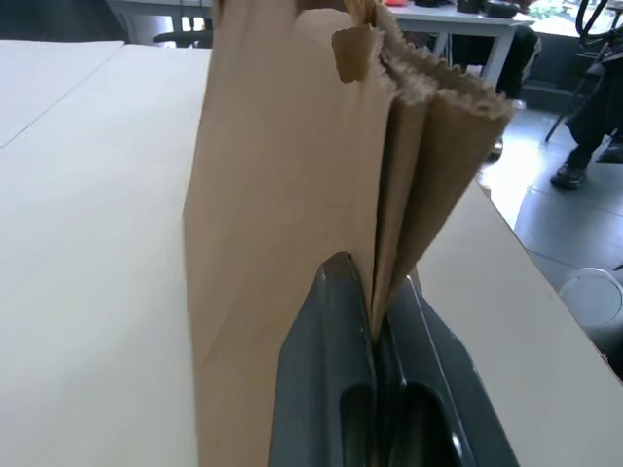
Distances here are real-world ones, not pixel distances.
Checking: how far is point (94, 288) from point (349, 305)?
Roughly 20.7 centimetres
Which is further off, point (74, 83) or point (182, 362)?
Point (74, 83)
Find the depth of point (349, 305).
Roughly 6.6 centimetres
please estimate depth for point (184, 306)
Roughly 21.3 centimetres
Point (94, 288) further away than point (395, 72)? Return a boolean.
True
